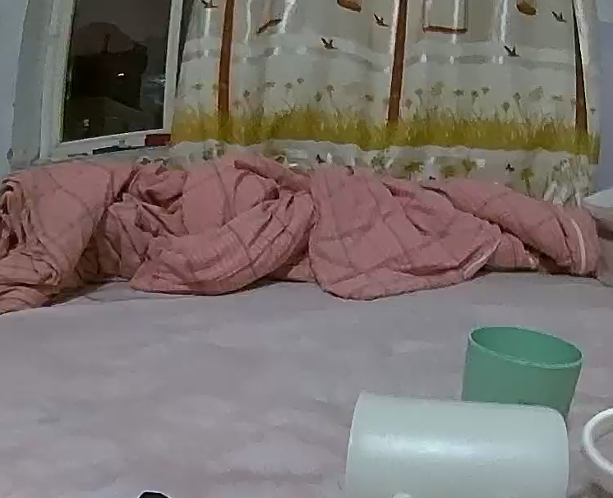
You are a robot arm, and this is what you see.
- Report the depth value at the green cup at (519, 374). Reply in plain English.
- Around 31 centimetres.
- How far off is the spot at pixel (216, 172) from whoever took this picture? Reply in plain English.
- 111 centimetres or so.
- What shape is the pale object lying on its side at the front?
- It is shaped like a cylinder.
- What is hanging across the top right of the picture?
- A curtain
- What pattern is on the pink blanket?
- It has a checked pattern of darker lines.
